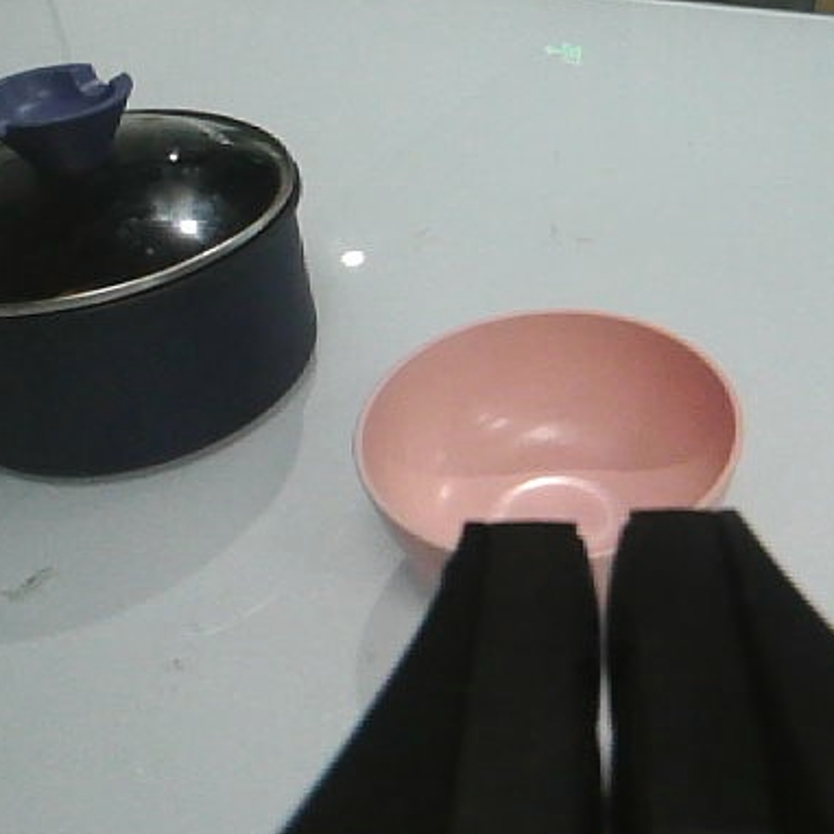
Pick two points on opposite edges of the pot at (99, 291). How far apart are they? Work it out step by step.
Actual size ≈ 15.9 cm
Opposite edges: (100, 81), (100, 472)
Size in pixels = 472 − 81 = 391 px
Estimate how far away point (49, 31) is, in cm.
90.4
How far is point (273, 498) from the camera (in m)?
0.430
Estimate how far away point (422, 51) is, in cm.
84.9
